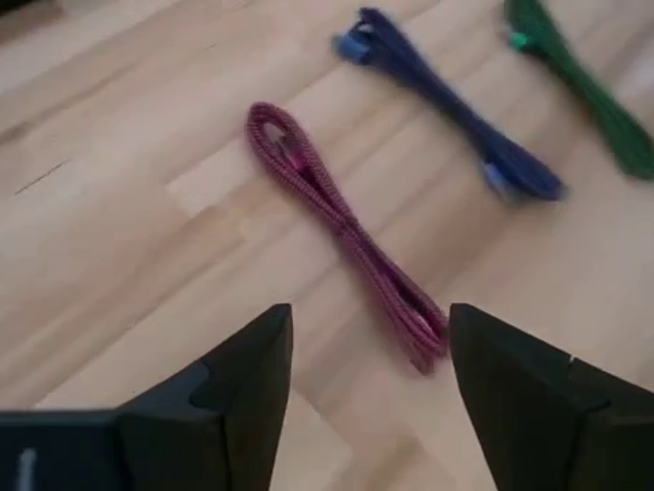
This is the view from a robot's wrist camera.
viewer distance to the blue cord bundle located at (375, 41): 0.274 meters
